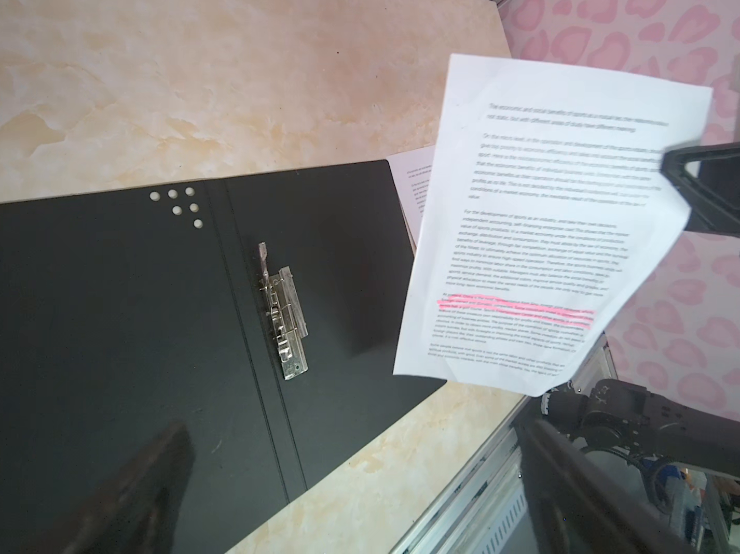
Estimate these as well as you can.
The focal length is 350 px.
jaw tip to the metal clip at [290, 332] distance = 28.0 cm.
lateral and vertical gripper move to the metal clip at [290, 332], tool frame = Left 6.5 cm and down 15.3 cm.
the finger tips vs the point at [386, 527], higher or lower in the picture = Higher.
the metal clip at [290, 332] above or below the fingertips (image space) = Above.
